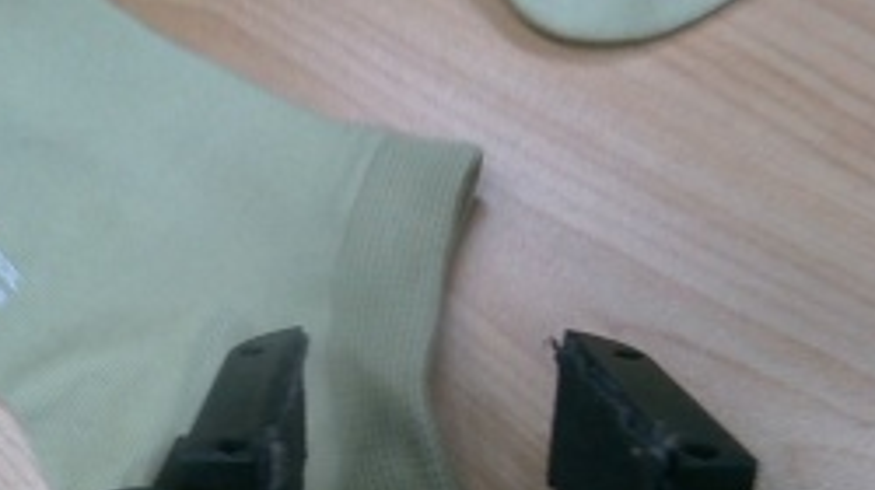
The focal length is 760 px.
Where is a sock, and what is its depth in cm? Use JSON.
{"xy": [106, 215], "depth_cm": 14.3}
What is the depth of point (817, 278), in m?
0.120
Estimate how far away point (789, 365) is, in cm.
11.6
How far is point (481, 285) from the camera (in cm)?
12.9
